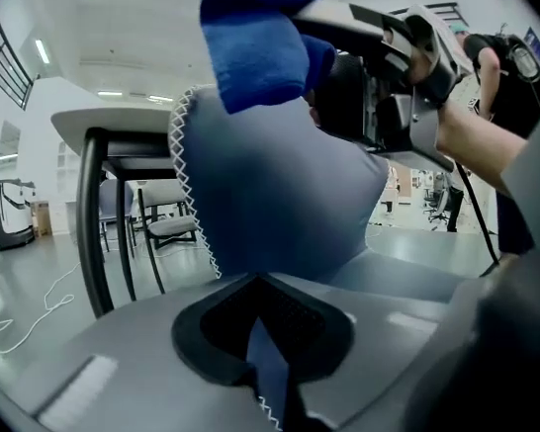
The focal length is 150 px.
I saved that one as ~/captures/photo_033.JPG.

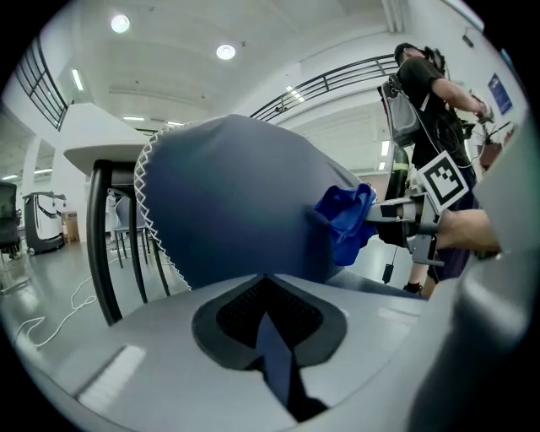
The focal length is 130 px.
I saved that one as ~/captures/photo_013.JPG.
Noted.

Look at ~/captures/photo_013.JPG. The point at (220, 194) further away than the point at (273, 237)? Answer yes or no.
No
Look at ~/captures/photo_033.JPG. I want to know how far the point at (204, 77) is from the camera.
448.7 cm
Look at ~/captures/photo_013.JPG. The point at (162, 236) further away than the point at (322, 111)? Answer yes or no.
No
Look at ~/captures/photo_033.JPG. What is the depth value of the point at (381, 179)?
31.4 cm
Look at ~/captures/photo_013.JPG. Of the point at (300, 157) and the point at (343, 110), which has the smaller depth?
The point at (300, 157)
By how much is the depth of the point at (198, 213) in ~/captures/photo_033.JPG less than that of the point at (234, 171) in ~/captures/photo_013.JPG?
2.8 cm
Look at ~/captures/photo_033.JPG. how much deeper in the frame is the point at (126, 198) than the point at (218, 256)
103.2 cm
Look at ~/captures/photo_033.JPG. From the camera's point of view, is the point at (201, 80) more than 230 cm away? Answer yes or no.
Yes
